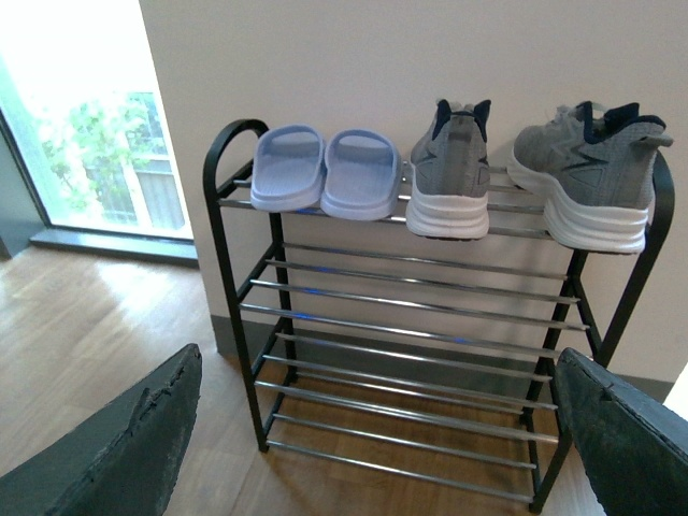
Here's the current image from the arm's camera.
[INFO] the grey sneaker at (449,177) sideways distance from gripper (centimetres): 9.6 right
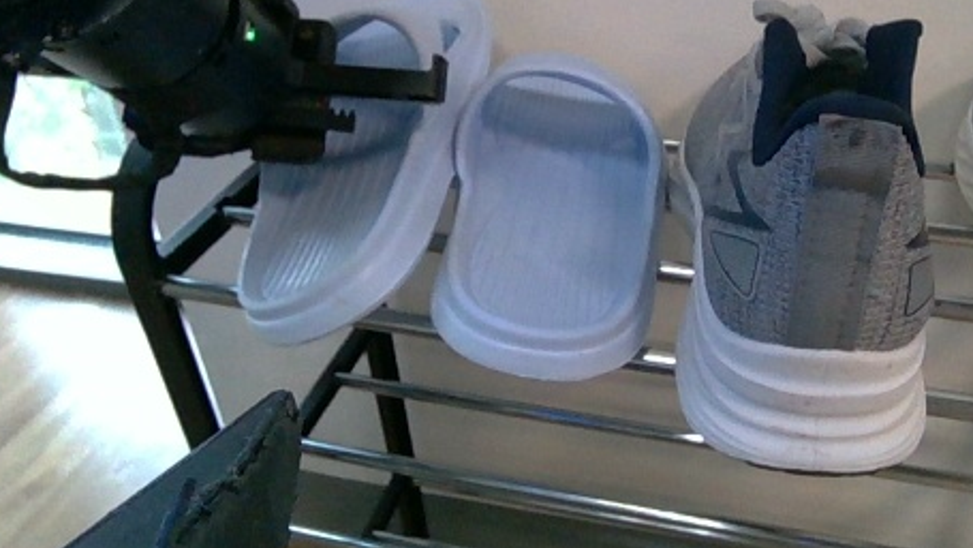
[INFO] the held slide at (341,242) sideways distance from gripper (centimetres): 10.2 left
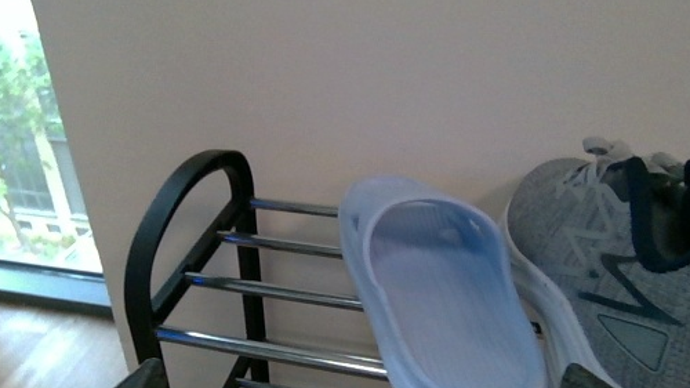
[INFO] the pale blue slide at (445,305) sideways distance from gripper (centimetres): 6.8 right
